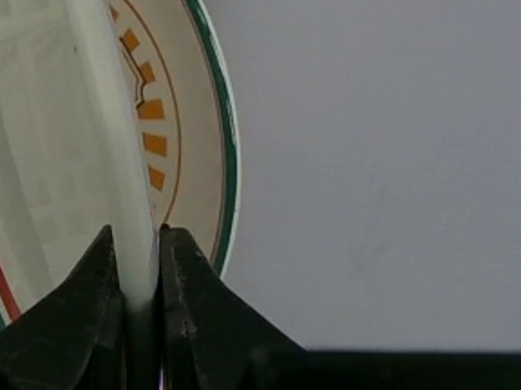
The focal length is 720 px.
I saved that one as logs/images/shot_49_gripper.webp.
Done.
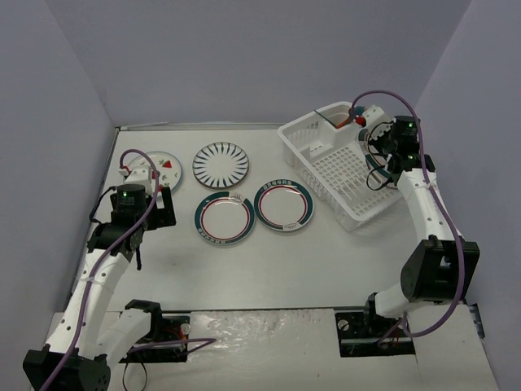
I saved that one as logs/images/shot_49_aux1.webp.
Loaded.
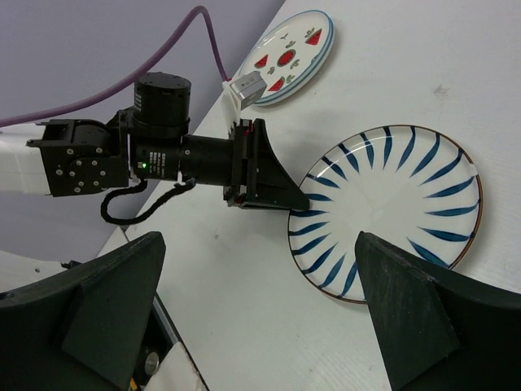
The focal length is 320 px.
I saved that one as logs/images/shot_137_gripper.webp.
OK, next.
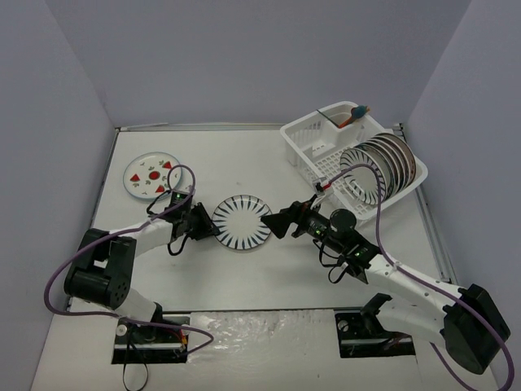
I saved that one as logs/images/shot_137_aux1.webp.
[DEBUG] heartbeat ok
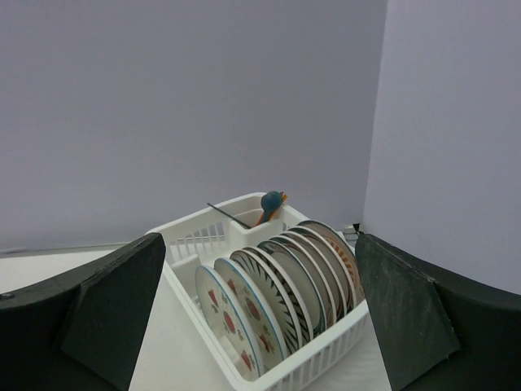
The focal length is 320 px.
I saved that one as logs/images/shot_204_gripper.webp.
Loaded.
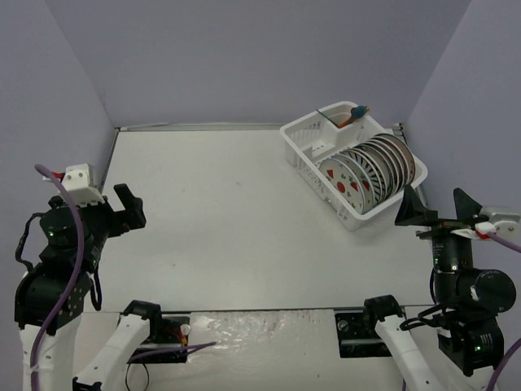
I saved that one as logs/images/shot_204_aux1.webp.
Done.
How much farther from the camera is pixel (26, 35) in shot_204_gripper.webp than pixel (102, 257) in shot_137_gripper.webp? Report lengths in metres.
0.525
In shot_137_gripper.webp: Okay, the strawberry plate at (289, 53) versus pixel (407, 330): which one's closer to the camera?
pixel (407, 330)
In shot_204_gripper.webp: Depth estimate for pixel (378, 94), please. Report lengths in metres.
0.716
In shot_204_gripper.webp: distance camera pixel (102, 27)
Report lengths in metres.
0.632
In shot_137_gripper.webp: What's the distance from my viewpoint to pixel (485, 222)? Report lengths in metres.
0.270
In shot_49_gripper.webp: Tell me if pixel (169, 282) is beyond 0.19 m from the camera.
No
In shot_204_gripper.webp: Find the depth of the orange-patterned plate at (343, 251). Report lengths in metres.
0.523
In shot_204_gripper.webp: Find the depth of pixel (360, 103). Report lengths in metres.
0.732
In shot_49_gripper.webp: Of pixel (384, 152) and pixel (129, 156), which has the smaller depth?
pixel (129, 156)
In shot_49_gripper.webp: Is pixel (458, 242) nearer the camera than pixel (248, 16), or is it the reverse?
pixel (458, 242)
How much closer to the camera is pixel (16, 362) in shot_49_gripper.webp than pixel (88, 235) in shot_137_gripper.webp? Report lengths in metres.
0.629
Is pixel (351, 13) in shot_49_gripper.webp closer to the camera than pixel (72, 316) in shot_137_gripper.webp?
No
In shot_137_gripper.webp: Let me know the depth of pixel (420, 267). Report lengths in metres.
0.096
